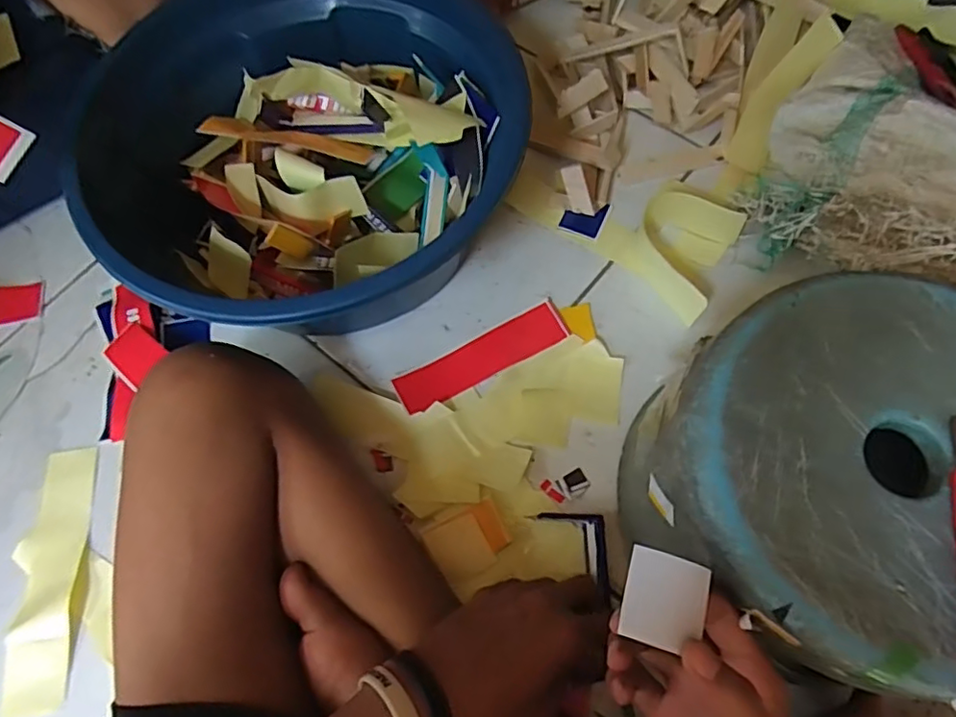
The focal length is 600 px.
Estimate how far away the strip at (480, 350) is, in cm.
52.6
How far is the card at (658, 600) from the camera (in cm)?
29.1
